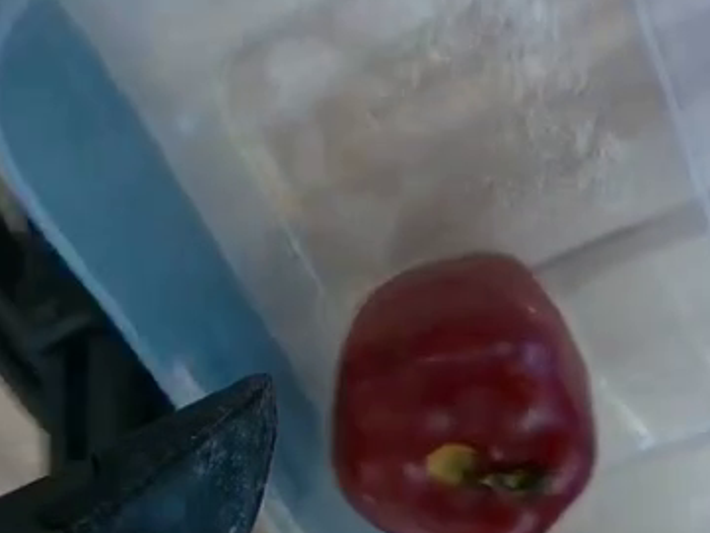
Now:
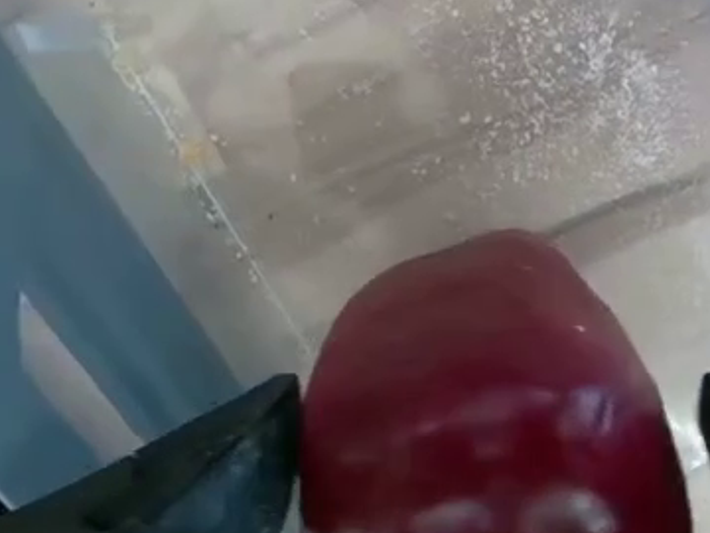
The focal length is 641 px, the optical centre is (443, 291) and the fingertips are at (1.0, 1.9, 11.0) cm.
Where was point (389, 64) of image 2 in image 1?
[432, 139]
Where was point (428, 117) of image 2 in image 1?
[460, 177]
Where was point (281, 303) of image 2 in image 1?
[338, 315]
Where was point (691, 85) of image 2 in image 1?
[651, 155]
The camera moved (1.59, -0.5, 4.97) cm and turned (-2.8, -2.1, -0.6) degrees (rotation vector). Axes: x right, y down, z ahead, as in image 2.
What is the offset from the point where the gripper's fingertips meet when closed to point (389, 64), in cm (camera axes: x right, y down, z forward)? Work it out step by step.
In image 1: (432, 139)
Lens distortion: small
Without the rotation = (432, 139) rotated by (2.8, 2.1, 0.6) degrees = (457, 105)
Shift in x = 457 - 389 = 68 px
Pixels from centre = 457 - 443 = 14 px
Depth = (focal length * move right - pixels from centre * move ahead) / shift = (641 * 1.59 - 14 * 4.97) / 68 = (1019.19 - 69.58) / 68 = 949.61 / 68 = 14.0 cm
Right of the camera = (x - centre x) * depth / focal length = (389 - 443) * 14.0 / 641 = -1.2 cm
Down from the camera = (y - centre y) * depth / focal length = (64 - 291) * 14.0 / 641 = -5.0 cm
Offset = (right, down, depth) - fingertips = (-1.2, -5.0, 14.0) - (1.0, 1.9, 11.0) = (-2.2, -6.9, 3.0) cm
Between the fingers? no
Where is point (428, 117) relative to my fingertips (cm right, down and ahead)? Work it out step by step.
In image 1: (460, 177)
Lens distortion: small
Without the rotation = (460, 177) rotated by (2.8, 2.1, 0.6) degrees = (485, 144)
Shift in x = 485 - 428 = 57 px
Pixels from centre = 485 - 443 = 42 px
Depth = (focal length * move right - pixels from centre * move ahead) / shift = (641 * 1.59 - 42 * 4.97) / 57 = (1019.19 - 208.74) / 57 = 810.45 / 57 = 14.2 cm
Right of the camera = (x - centre x) * depth / focal length = (428 - 443) * 14.2 / 641 = -0.3 cm
Down from the camera = (y - centre y) * depth / focal length = (117 - 291) * 14.2 / 641 = -3.9 cm
Offset = (right, down, depth) - fingertips = (-0.3, -3.9, 14.2) - (1.0, 1.9, 11.0) = (-1.3, -5.8, 3.2) cm
Between the fingers? no
